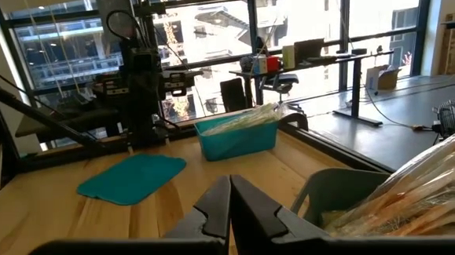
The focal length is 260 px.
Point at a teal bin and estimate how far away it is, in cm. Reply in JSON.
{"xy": [232, 143], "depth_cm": 57.7}
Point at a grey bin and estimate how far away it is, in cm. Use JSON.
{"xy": [339, 187], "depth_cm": 31.3}
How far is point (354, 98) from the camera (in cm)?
311.7
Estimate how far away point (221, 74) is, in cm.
371.1
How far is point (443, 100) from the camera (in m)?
3.301
